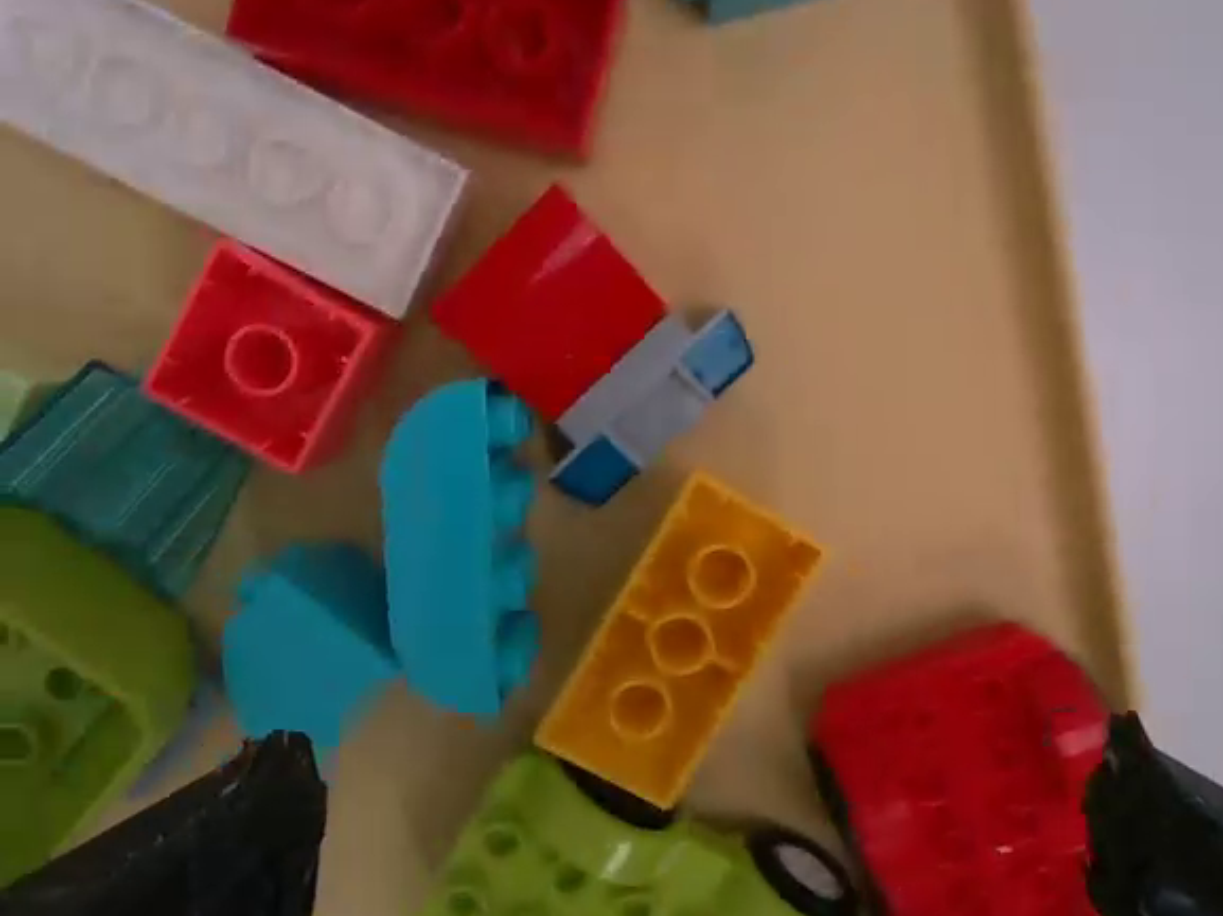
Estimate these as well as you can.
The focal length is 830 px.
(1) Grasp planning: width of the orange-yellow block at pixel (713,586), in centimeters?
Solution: 3.1 cm
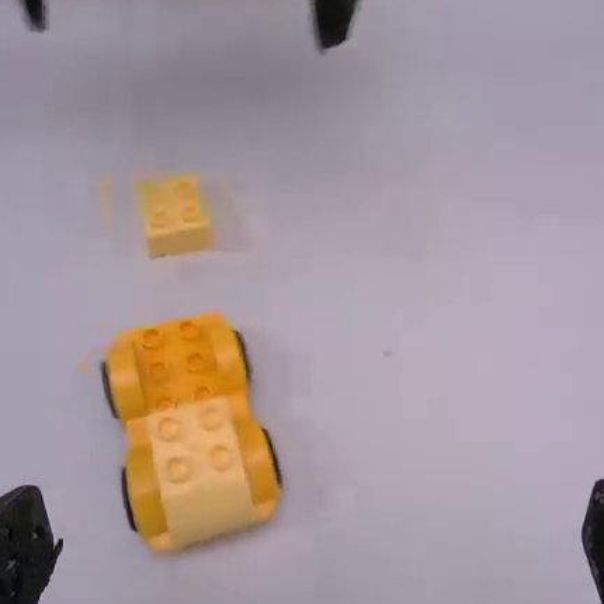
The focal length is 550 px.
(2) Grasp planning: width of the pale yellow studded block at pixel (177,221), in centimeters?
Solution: 3.0 cm
